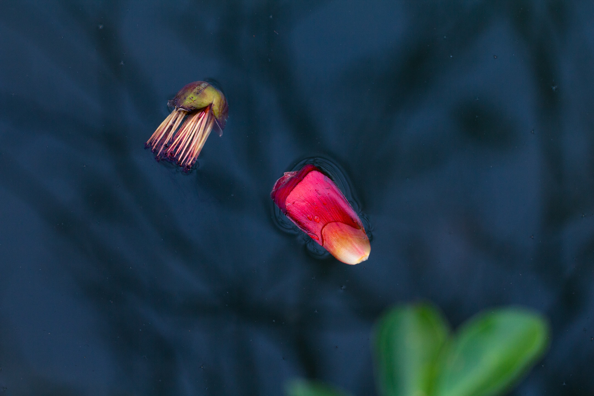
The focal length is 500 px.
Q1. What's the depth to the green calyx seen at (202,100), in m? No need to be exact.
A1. Close to 0.24 m.

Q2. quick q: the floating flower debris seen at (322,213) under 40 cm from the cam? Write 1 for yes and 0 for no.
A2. 1

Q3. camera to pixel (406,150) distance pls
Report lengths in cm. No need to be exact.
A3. Depth: 25 cm.

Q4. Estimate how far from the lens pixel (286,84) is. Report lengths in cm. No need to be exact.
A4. Pixel (286,84) sits about 25 cm away.

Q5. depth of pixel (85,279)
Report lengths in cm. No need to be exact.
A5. Maybe 26 cm.

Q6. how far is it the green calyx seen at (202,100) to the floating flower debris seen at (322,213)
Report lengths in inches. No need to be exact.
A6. Approximately 3 in.

